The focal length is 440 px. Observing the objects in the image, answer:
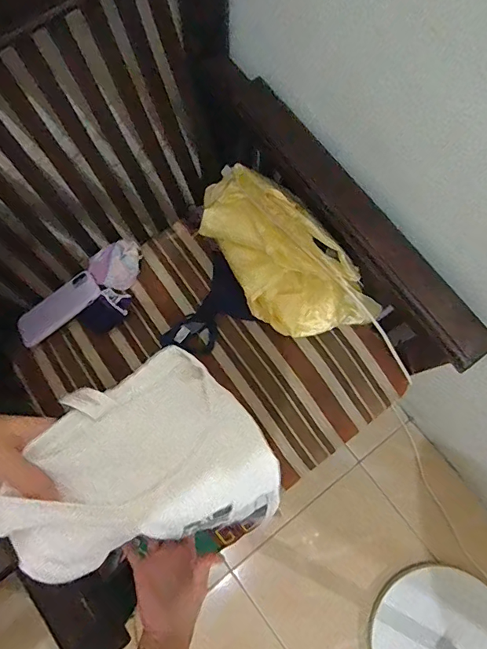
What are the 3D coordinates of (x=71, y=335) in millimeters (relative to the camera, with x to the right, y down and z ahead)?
(-295, 18, 751)

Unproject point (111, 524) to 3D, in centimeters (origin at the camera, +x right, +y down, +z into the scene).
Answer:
(-9.1, 13.8, 30.2)

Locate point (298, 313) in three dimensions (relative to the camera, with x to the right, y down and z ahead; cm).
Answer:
(9.0, -1.7, 72.5)

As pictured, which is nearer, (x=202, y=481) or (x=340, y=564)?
(x=202, y=481)

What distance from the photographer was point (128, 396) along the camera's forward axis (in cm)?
33.3

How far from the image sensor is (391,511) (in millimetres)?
1066

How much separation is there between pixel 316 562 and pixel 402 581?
0.200m

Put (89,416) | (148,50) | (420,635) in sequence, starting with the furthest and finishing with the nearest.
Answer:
1. (420,635)
2. (148,50)
3. (89,416)

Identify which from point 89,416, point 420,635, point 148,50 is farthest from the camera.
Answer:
point 420,635

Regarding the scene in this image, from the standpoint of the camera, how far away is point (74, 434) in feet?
1.015

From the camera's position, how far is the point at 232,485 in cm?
36.1

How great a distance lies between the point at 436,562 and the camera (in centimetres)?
103.8

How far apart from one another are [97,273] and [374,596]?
949 mm

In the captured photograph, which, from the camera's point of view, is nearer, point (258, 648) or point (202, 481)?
point (202, 481)

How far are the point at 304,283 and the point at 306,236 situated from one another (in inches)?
3.51

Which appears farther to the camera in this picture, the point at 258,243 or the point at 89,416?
the point at 258,243

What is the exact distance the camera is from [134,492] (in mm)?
307

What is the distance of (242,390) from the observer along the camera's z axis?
754 mm

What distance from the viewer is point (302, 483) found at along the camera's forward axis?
109.9 cm

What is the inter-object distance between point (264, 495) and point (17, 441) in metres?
0.208

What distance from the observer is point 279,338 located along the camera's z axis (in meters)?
0.757

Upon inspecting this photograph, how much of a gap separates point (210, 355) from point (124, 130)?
380 mm

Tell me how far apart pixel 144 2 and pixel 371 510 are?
1.094 meters
